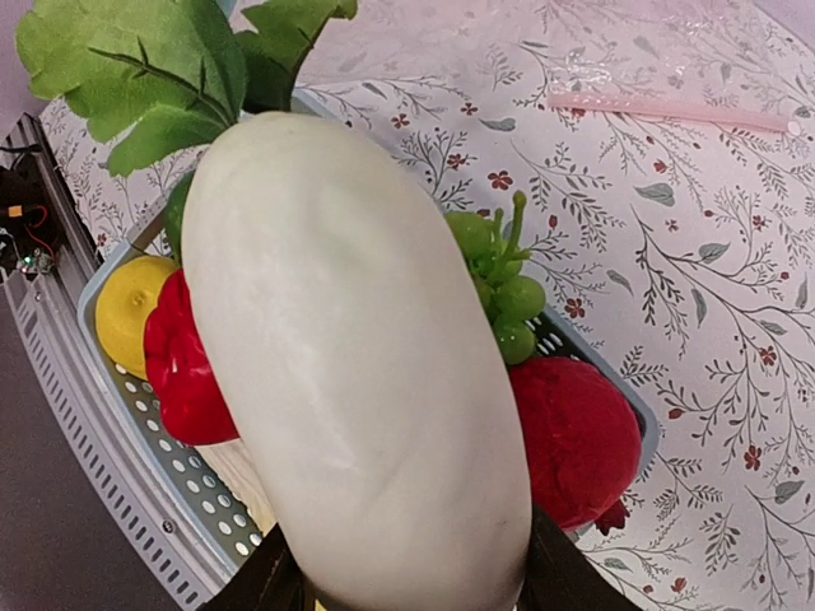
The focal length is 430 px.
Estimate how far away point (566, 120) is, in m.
0.304
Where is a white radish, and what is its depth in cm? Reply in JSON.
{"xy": [347, 336], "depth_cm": 6.0}
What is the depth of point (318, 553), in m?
0.066
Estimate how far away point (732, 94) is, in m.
0.291
